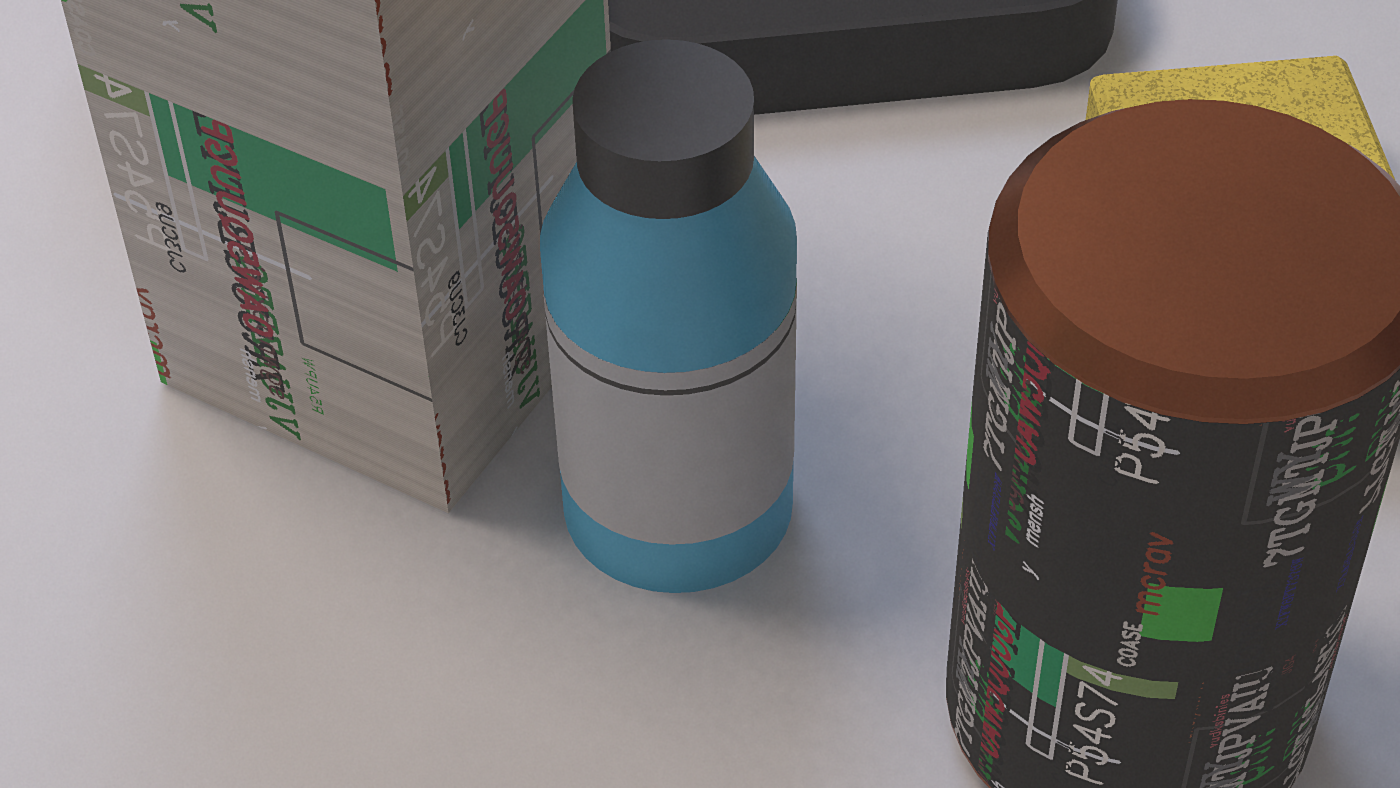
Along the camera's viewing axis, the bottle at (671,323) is 42.9 centimeters out.
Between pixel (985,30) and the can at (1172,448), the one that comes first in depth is the can at (1172,448).
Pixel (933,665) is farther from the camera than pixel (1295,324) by 11.1 centimeters.
